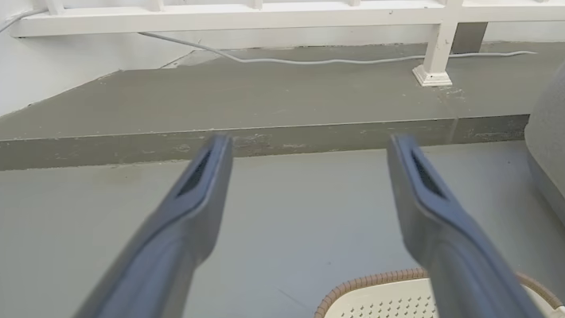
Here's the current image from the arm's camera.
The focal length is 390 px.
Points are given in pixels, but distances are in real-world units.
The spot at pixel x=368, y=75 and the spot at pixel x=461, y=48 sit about 320 millimeters from each other.
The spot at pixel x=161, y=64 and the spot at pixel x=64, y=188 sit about 368 millimeters from each other.
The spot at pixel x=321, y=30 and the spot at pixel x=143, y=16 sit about 476 millimeters from each other.
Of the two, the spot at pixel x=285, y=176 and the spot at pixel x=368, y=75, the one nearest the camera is the spot at pixel x=285, y=176.
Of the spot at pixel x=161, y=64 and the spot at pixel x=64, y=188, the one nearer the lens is the spot at pixel x=64, y=188.
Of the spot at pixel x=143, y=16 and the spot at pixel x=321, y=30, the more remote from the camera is the spot at pixel x=321, y=30.
